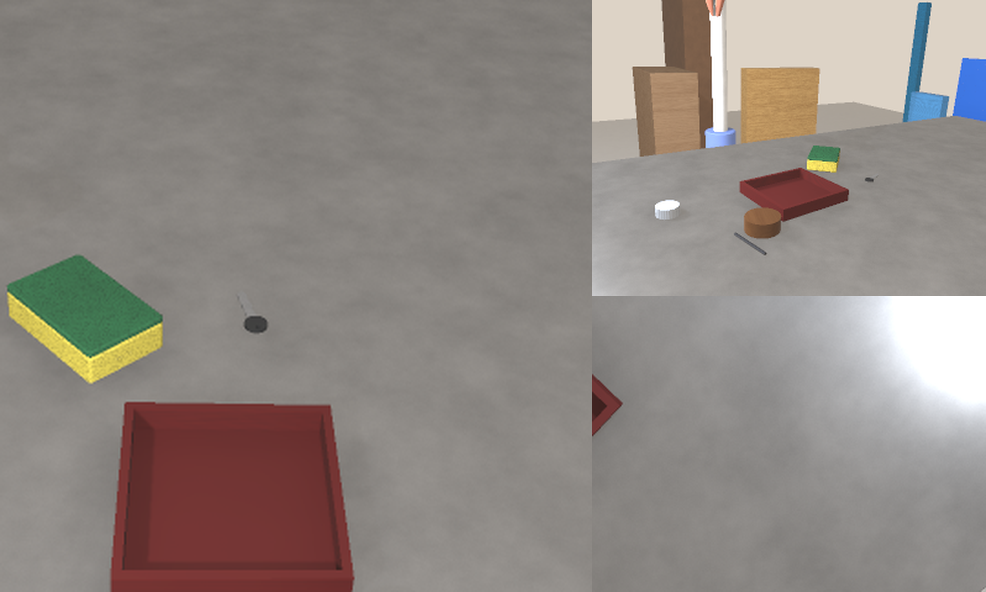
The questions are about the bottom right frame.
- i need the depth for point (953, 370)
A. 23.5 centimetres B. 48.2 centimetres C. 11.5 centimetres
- B
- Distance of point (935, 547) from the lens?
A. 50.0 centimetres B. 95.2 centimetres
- A
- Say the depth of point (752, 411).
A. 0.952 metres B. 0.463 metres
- B
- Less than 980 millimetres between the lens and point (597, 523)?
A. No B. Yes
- B
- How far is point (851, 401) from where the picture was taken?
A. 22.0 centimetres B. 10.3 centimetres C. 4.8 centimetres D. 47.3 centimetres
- D
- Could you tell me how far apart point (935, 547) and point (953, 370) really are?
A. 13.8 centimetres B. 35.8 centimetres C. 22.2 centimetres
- A
